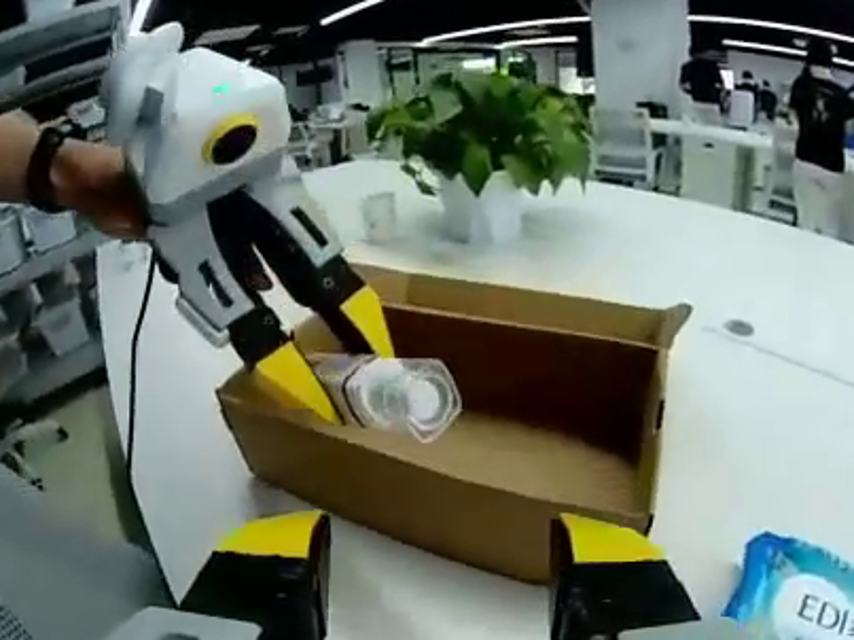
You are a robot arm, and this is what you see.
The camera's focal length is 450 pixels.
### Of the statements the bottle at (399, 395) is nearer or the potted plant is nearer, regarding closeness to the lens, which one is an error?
the potted plant is nearer

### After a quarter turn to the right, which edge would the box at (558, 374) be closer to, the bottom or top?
bottom

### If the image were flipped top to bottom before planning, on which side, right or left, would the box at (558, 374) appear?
right

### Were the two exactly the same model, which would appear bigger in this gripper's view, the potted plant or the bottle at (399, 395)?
the bottle

